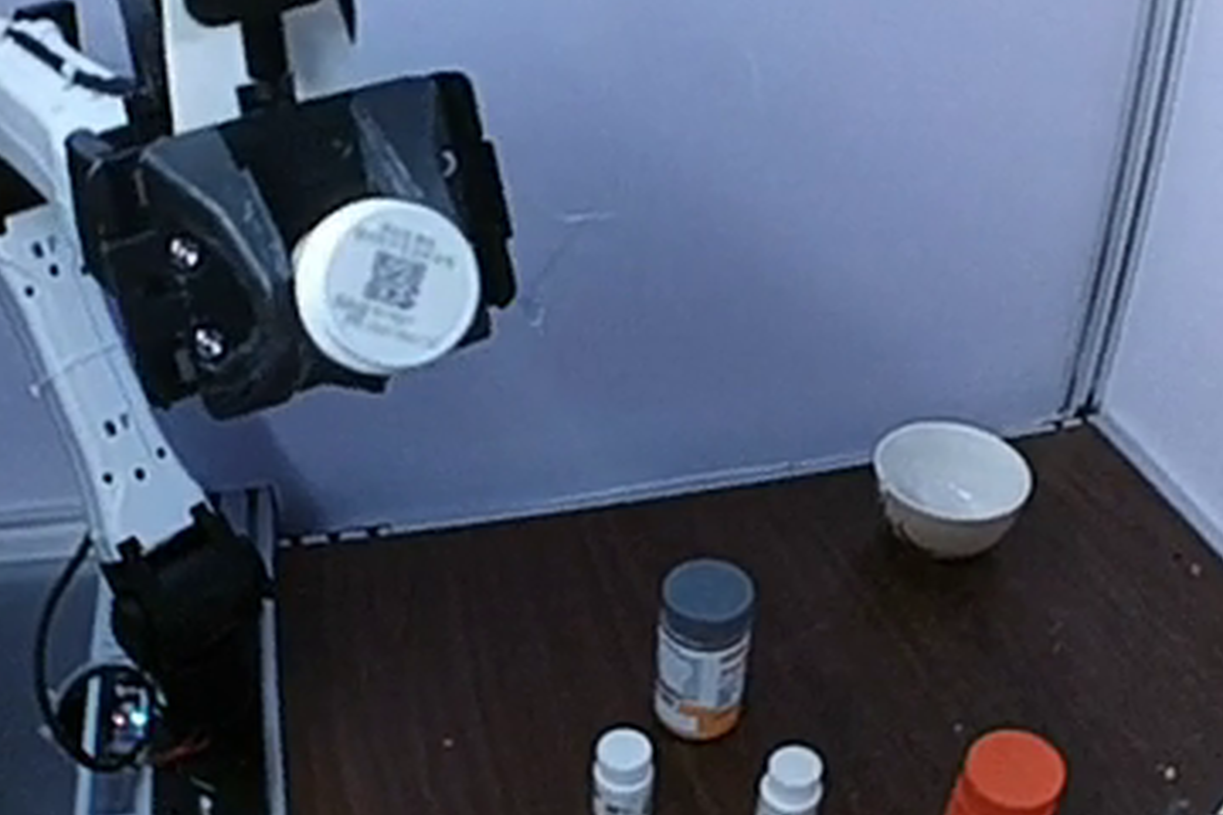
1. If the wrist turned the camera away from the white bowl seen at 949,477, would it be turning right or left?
left
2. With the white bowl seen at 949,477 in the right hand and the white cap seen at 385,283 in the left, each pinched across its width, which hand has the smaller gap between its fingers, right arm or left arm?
left arm
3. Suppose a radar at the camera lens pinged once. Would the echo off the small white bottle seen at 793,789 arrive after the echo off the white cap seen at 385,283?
yes
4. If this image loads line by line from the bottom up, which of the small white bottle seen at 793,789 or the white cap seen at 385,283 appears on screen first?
the small white bottle
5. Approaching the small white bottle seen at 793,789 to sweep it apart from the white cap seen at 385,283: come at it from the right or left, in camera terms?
left
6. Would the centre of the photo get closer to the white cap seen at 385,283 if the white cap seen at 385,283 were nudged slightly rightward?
yes
